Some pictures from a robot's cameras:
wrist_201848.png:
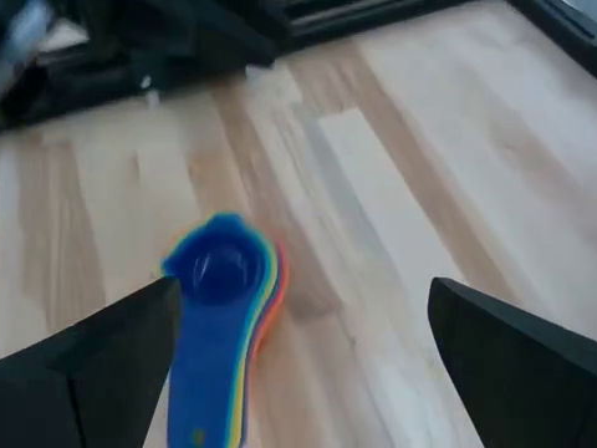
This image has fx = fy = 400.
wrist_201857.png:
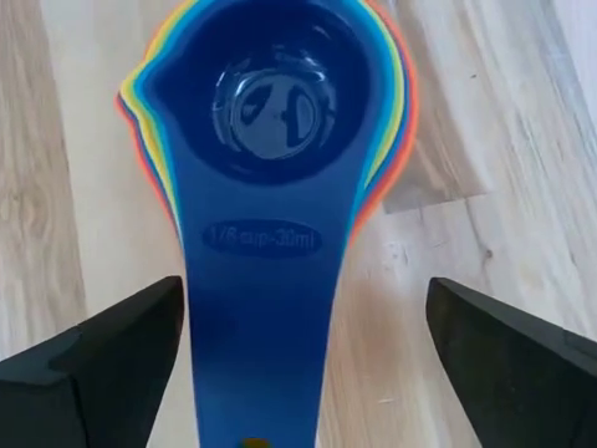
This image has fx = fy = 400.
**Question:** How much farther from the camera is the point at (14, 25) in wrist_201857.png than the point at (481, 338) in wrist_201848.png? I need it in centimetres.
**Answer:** 10.1 centimeters

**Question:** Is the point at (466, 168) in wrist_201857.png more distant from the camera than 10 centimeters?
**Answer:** yes

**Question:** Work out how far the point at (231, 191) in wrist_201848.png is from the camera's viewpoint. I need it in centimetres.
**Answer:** 35.3 centimeters

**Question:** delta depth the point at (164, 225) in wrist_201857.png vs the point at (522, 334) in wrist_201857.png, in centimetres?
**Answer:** 9.5 centimeters

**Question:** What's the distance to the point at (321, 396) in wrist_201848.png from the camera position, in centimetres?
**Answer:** 26.6 centimeters

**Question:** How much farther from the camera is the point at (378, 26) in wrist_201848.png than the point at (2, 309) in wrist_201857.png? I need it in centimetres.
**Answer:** 29.8 centimeters

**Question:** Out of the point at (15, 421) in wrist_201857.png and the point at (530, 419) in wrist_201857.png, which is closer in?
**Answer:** the point at (15, 421) in wrist_201857.png

